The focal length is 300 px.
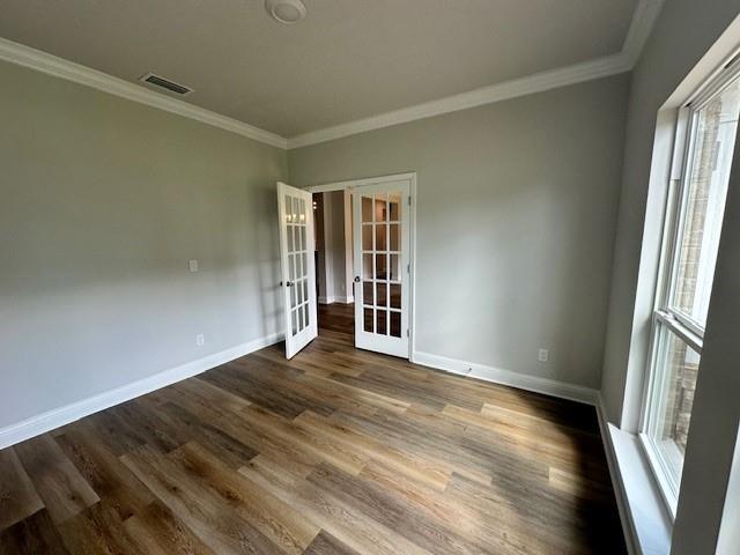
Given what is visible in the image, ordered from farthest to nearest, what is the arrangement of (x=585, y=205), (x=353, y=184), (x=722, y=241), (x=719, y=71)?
(x=353, y=184)
(x=585, y=205)
(x=719, y=71)
(x=722, y=241)

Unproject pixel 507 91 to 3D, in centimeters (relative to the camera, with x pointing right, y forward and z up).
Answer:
(114, 250, 154)

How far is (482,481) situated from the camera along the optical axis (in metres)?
1.72

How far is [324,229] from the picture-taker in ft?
20.5

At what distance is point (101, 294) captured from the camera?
245cm

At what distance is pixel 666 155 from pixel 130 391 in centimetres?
412

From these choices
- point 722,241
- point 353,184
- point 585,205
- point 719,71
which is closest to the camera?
point 722,241

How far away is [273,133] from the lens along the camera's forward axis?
3.64 metres

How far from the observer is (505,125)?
257 centimetres

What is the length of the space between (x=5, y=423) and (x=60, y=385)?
0.32m

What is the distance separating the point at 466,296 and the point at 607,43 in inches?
80.4

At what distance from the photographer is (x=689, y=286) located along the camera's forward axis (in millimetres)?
1417

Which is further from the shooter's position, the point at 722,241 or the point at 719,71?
the point at 719,71

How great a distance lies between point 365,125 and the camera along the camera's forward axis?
323 centimetres

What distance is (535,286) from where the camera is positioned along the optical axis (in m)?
2.57

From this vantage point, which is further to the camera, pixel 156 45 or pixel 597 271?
pixel 597 271

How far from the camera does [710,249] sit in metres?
1.27

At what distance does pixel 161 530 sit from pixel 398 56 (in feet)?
10.2

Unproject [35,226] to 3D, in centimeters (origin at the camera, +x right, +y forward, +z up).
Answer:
(-233, 210, 36)

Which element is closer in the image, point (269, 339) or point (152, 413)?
point (152, 413)

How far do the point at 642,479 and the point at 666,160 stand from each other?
1.61 metres

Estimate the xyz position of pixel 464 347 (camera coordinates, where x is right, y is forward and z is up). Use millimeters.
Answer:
(929, 2973, -690)

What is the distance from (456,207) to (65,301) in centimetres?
327
